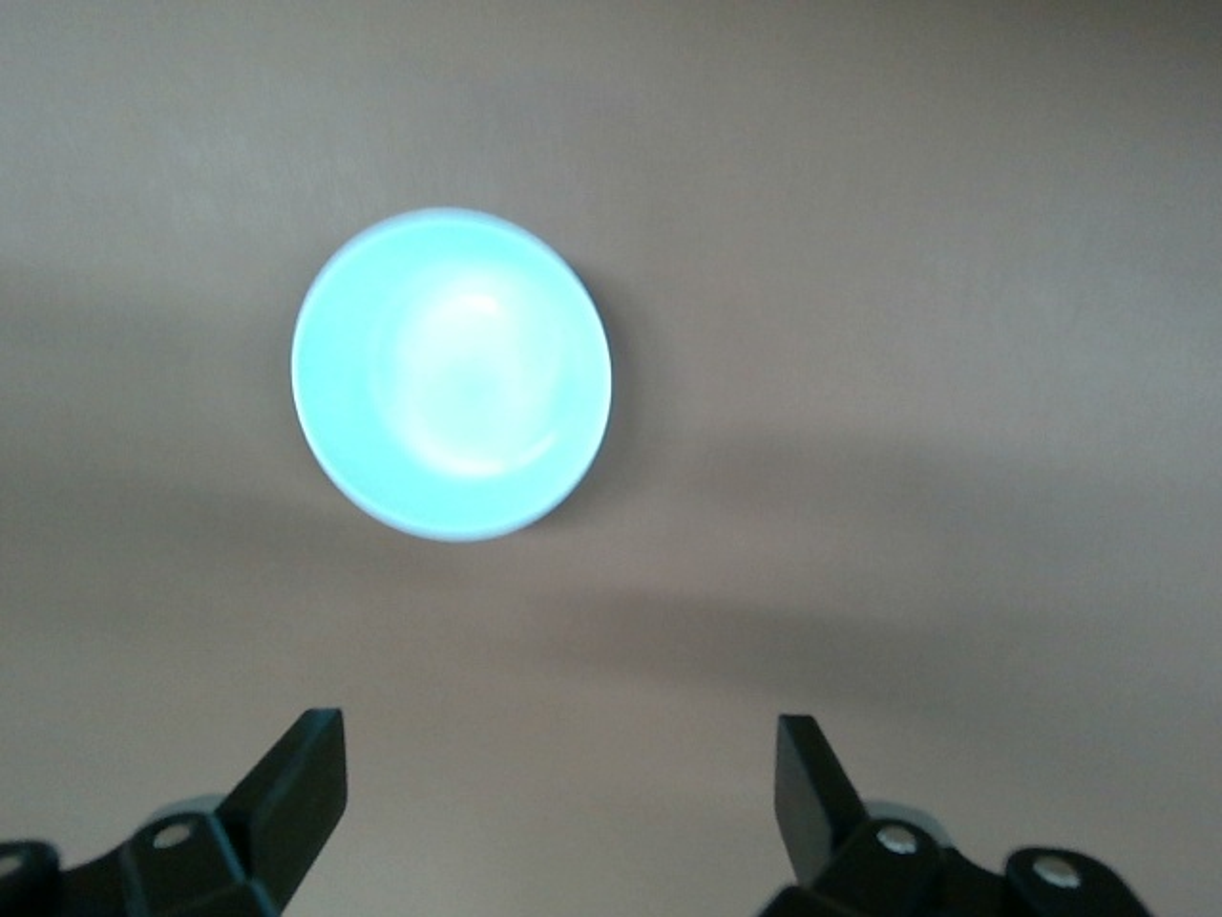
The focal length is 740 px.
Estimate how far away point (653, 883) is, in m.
0.352
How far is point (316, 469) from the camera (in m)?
0.321
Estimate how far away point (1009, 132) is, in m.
0.290
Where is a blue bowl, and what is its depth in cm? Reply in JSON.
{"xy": [451, 362], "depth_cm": 30.0}
